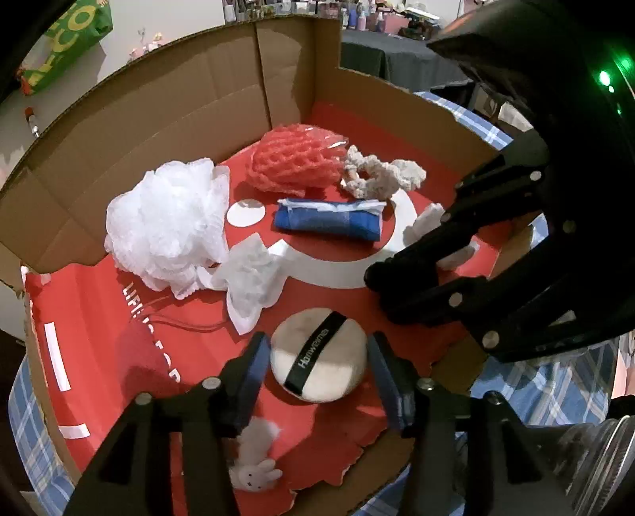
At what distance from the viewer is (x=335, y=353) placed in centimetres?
11.8

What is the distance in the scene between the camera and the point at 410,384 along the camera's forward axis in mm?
77

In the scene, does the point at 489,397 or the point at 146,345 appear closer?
the point at 489,397

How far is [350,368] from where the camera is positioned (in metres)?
0.114

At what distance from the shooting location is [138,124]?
0.400ft

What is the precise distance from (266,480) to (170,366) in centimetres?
9.4

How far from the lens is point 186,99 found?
13.7cm

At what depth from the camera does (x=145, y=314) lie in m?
0.147

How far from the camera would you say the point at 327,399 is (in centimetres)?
10.9

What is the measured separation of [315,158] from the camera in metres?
0.160

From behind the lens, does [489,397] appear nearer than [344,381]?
Yes

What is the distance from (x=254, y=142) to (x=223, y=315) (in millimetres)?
182

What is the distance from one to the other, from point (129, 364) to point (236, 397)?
0.304 ft

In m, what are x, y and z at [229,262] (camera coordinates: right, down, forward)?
(-0.054, -0.008, 0.143)

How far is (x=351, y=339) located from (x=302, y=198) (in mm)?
107

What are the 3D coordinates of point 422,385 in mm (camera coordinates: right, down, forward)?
(37, 39, 75)
